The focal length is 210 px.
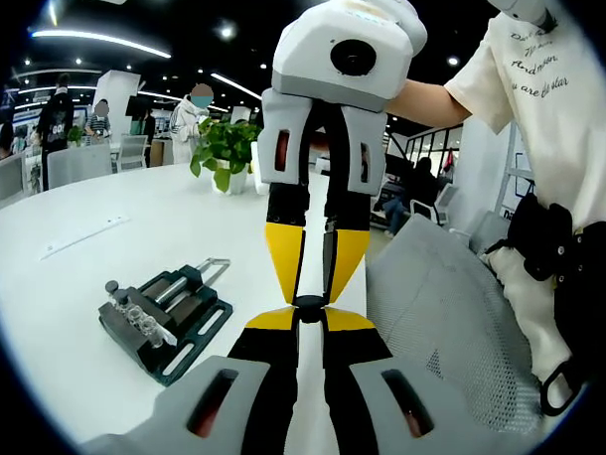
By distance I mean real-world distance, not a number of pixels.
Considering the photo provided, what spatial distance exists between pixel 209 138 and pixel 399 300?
2.455 feet

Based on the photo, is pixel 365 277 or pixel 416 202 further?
pixel 416 202

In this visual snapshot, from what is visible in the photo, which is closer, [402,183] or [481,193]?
[481,193]

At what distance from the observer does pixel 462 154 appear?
1.952 metres

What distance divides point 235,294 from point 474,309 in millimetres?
321

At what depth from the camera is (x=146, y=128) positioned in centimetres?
249.7

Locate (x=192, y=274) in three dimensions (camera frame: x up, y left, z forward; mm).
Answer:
(-65, 148, 249)

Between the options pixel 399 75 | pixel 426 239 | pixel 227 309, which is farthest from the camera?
pixel 426 239

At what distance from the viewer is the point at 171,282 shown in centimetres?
24.7

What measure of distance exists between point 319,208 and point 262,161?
711 millimetres

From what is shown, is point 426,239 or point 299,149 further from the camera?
point 426,239

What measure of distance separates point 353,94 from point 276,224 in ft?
0.292

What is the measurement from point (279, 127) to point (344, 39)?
6.7cm

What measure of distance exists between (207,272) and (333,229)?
0.920 ft

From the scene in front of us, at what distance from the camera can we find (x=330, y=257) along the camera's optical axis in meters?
0.122

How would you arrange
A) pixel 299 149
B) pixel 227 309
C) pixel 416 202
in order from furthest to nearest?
pixel 416 202, pixel 227 309, pixel 299 149

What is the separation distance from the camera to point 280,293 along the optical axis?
325 mm

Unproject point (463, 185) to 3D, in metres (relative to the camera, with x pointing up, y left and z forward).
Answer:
(0.462, -1.851, 1.866)

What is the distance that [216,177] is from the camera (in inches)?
26.91

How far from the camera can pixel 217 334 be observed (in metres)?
0.219

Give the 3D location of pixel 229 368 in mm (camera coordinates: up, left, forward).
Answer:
(-46, 24, 54)

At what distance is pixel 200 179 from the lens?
909mm

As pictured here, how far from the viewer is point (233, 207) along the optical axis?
25.36 inches
